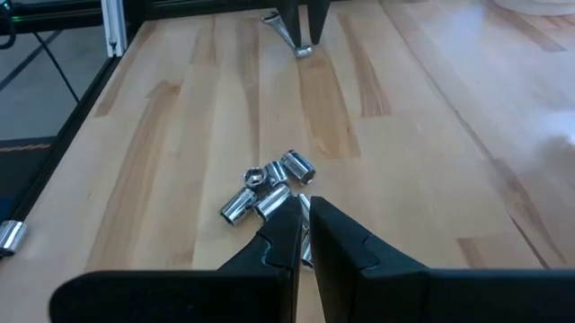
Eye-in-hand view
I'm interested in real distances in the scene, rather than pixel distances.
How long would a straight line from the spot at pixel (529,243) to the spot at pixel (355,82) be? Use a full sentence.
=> The distance separating the spot at pixel (529,243) and the spot at pixel (355,82) is roughly 20.6 centimetres.
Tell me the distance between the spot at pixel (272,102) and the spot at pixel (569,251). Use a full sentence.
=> The distance separating the spot at pixel (272,102) and the spot at pixel (569,251) is roughly 25.5 centimetres.
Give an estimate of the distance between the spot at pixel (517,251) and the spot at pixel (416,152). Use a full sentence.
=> As the crow flies, the spot at pixel (517,251) to the spot at pixel (416,152) is 9.6 centimetres.
